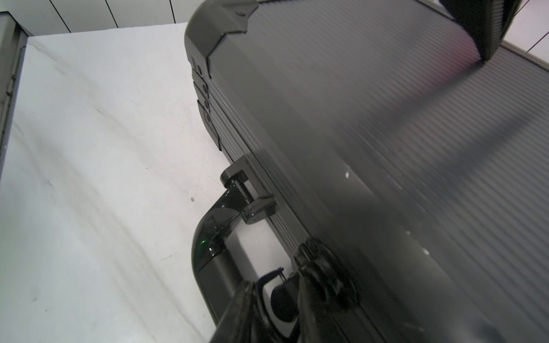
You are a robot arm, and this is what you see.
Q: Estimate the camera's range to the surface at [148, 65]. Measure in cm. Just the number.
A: 25.3
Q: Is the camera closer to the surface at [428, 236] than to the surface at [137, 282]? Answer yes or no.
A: yes
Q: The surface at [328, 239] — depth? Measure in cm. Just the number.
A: 8.3
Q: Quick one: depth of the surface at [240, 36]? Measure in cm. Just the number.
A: 11.6
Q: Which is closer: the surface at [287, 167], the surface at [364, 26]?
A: surface at [287, 167]
